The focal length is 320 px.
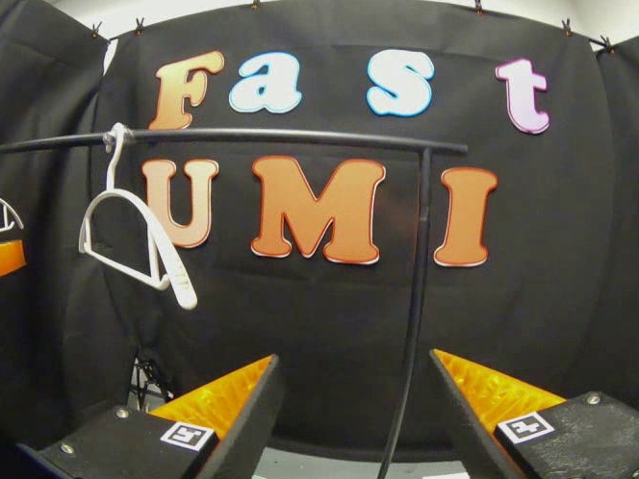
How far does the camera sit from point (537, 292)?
828 mm

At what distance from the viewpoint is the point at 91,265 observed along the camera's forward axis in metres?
0.950

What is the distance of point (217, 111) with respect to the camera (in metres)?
0.896

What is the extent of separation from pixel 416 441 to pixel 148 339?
1.248 m

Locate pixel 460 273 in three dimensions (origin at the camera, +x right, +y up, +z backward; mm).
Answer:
(422, -125, -856)

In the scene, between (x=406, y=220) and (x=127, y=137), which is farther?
(x=406, y=220)

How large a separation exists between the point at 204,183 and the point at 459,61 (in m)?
0.931

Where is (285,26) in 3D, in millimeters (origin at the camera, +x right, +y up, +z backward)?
(-140, 819, -811)

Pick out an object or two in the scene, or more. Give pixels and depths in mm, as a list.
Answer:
- thin upright post (418, 284): 435 mm

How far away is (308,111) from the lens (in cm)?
84.6

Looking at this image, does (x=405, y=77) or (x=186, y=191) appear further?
(x=186, y=191)

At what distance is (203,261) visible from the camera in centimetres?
98.4

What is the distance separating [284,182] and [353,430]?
3.731 feet

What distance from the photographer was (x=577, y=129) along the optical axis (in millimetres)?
695

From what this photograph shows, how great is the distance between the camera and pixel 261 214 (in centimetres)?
91.3

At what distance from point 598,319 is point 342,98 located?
1.350 m

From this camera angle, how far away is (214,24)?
854 mm

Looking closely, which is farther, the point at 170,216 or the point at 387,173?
the point at 170,216
